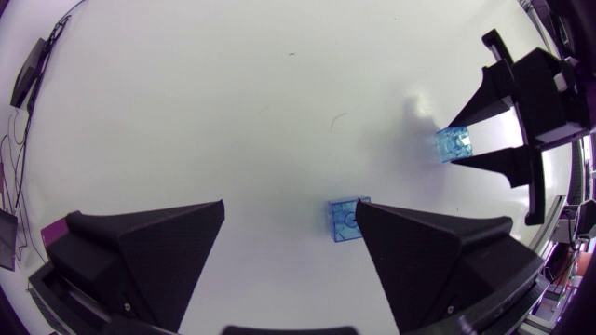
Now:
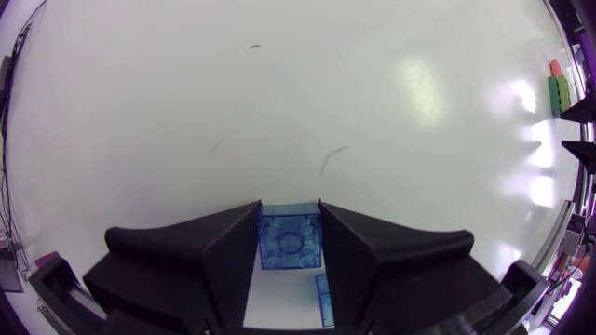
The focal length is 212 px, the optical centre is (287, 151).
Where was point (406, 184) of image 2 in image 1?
[387, 141]
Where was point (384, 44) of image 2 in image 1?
[369, 57]
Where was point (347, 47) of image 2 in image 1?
[347, 59]
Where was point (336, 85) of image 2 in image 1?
[340, 79]
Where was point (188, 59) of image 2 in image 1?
[249, 57]
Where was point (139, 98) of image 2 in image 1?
[210, 77]
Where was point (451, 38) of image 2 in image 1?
[418, 53]
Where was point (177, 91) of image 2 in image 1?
[241, 75]
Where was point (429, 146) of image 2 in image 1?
[402, 118]
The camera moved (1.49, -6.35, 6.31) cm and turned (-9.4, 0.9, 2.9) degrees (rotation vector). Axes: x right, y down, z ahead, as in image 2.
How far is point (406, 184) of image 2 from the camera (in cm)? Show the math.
Match in image 1: (387, 141)
Lens distortion: too large to triangulate
Estimated depth ≈ 11.4 cm
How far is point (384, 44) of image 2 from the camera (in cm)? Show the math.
Match in image 1: (369, 57)
Lens distortion: too large to triangulate
Estimated depth ≈ 11.1 cm
